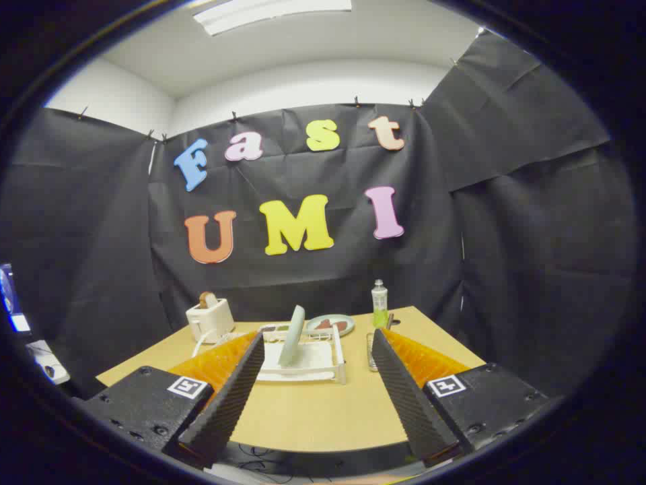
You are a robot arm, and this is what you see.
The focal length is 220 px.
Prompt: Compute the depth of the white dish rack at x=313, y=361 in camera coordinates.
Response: About 21.4in.

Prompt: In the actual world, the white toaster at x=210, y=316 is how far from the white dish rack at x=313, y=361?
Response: Roughly 17.0in in a straight line.

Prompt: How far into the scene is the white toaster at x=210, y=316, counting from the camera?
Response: It's roughly 27.2in from the lens.

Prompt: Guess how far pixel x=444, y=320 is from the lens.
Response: Roughly 40.8in from the viewpoint.

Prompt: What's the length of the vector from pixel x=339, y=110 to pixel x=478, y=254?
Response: ~48.7in

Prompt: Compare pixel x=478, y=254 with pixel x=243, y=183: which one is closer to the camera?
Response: Pixel x=478, y=254, I think.

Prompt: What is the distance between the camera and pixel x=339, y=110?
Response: It's about 43.6in away.

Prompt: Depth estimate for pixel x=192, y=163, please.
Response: Estimated at 40.8in.

